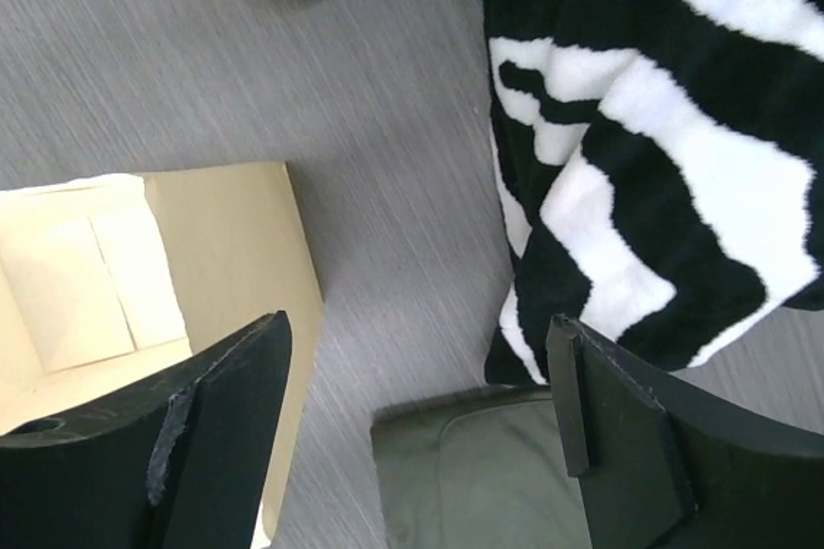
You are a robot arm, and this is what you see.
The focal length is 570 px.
> What is the distance that the fingertips are from the paper bag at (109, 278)?
[1] 34.0 cm
[2] 21.4 cm
1
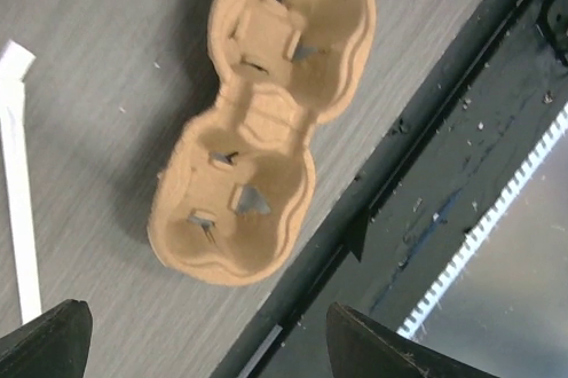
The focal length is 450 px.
> What is the distance that the fingertips are from the brown pulp cup carrier?
[1] 22.3 cm
[2] 11.2 cm
1
